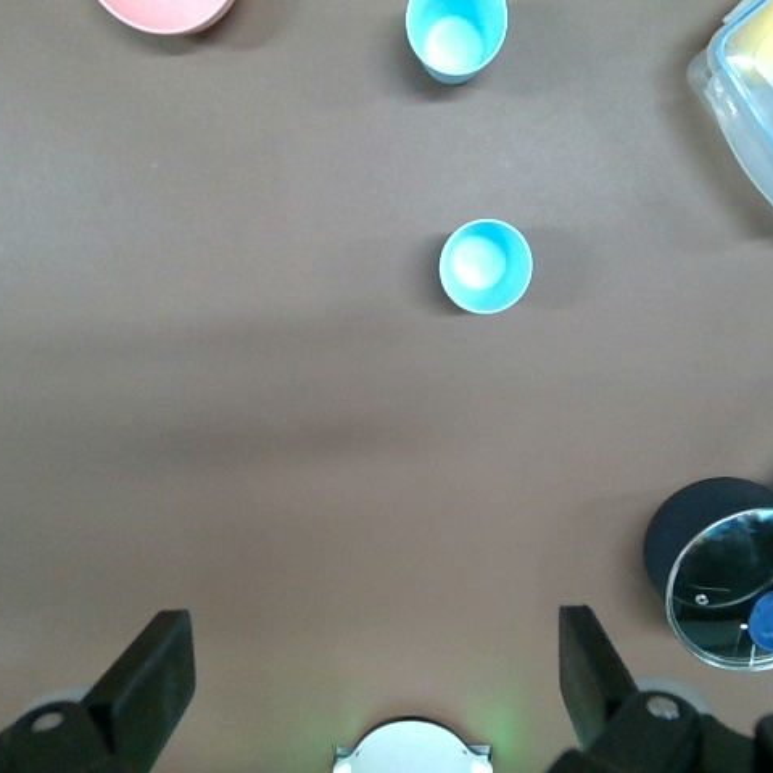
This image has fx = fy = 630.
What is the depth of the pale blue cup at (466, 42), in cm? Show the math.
Actual size ≈ 7.8 cm
Edges: (409, 42), (501, 42)
Size in the image = 501 − 409 = 92 px
Distance = focal length × actual size ÷ size in the image = 630 × 7.8 ÷ 92 = 53.4 cm
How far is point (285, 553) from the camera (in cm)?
68.1
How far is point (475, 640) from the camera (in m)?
0.703
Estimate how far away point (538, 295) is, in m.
0.603
